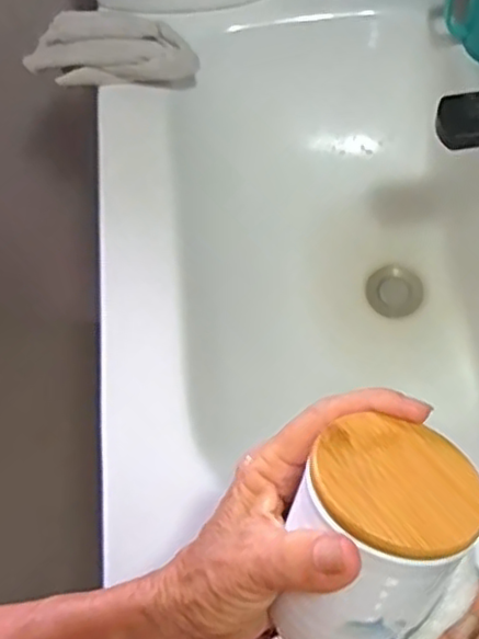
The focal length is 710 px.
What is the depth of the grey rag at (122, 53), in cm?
66.9
